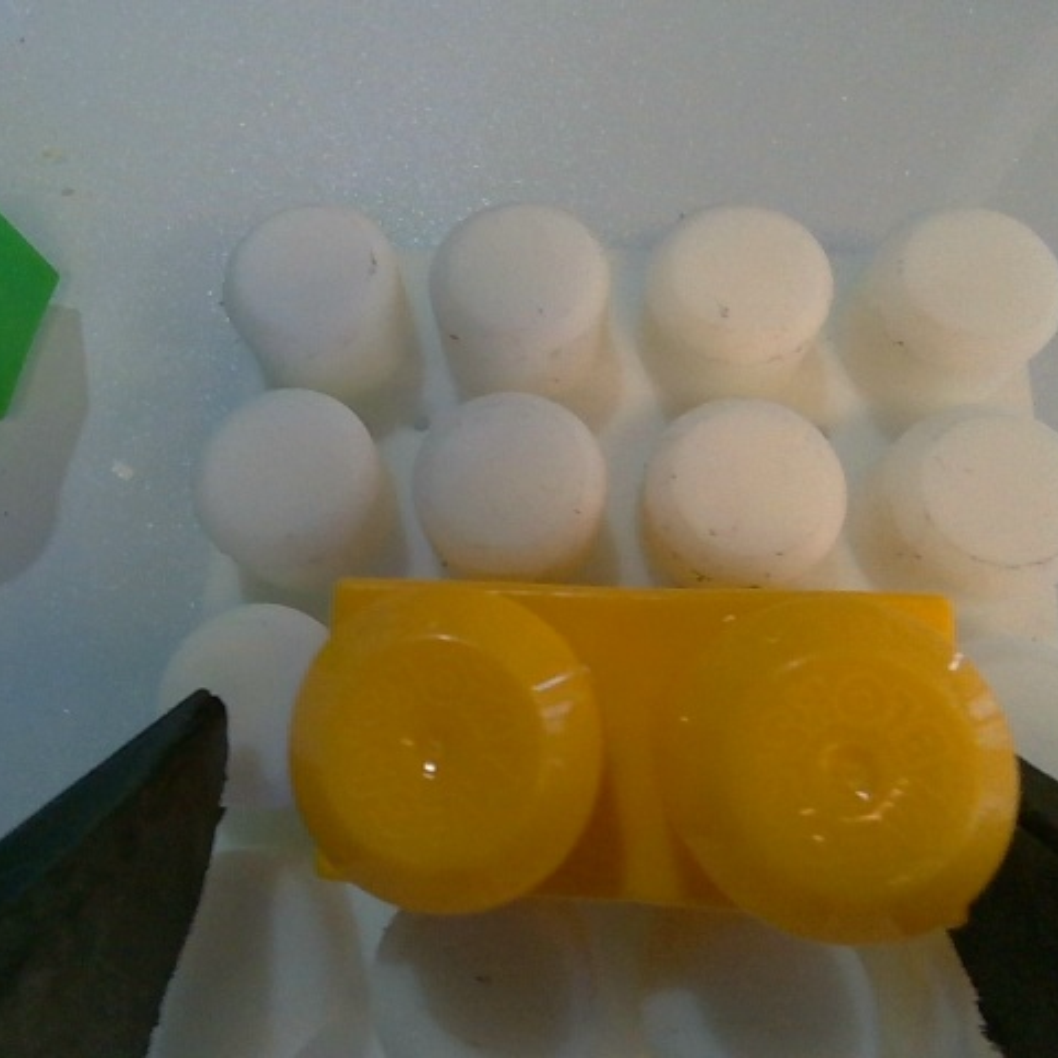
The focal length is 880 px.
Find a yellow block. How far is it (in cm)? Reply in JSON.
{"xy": [790, 759], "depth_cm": 6.8}
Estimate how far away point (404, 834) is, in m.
0.070
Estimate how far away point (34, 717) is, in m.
0.144
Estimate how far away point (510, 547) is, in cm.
11.8
